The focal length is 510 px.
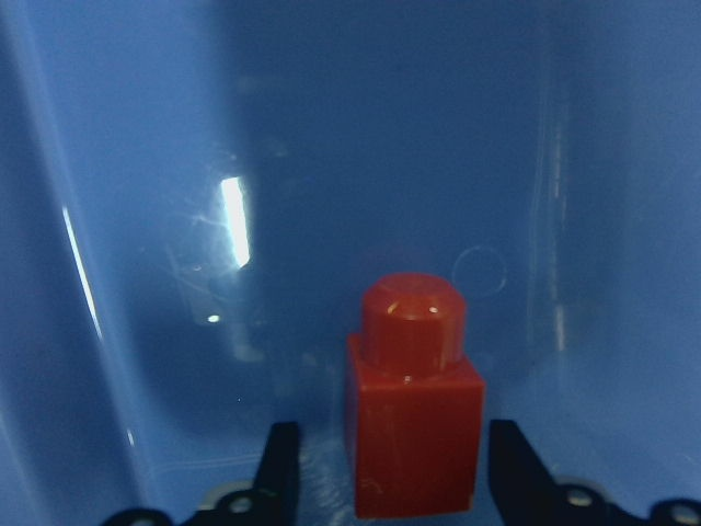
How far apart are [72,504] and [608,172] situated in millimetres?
169

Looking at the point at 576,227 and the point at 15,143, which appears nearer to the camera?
the point at 15,143

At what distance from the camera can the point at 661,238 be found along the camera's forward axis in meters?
0.152

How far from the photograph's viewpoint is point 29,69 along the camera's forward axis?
0.118 m

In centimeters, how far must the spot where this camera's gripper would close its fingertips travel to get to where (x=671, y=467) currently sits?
10.2

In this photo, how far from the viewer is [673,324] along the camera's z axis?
161 millimetres

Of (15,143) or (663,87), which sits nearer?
(15,143)

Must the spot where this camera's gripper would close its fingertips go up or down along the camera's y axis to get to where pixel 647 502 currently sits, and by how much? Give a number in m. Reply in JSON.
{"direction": "down", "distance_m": 0.027}

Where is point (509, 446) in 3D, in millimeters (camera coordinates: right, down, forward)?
(42, 49, 137)

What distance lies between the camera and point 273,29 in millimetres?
122

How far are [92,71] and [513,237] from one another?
11.7 cm

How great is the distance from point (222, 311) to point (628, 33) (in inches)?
5.18

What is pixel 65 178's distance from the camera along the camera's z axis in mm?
126

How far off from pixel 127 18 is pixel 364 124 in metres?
0.061

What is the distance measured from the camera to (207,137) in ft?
0.418

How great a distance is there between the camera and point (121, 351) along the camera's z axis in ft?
0.459

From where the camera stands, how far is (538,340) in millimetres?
156

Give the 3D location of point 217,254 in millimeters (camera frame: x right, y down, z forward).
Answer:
(-36, -3, 136)

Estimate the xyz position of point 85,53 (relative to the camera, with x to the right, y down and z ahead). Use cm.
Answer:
(-6.3, -5.0, 11.9)

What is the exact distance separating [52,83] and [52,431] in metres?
0.084

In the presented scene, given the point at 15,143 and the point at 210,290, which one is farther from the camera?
the point at 210,290

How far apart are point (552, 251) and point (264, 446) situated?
10.4 cm

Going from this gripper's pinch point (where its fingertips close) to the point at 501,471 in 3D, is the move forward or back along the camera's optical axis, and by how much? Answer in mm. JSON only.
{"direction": "back", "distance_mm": 18}

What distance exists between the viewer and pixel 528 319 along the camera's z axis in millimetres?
154

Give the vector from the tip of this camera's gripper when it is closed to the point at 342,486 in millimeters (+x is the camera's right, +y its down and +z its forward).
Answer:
(-16, 13, 2)
